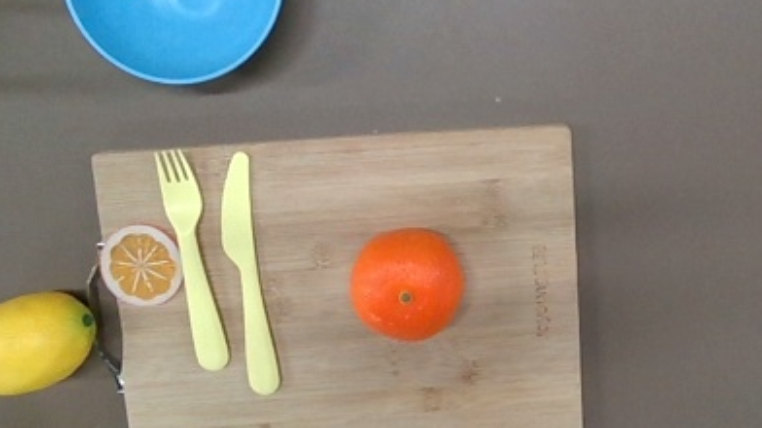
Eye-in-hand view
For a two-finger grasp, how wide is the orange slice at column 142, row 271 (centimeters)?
5.5cm

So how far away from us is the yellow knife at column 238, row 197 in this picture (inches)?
20.5in

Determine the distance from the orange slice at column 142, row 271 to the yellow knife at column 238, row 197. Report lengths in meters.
0.085m

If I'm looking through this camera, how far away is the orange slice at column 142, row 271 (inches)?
20.5in

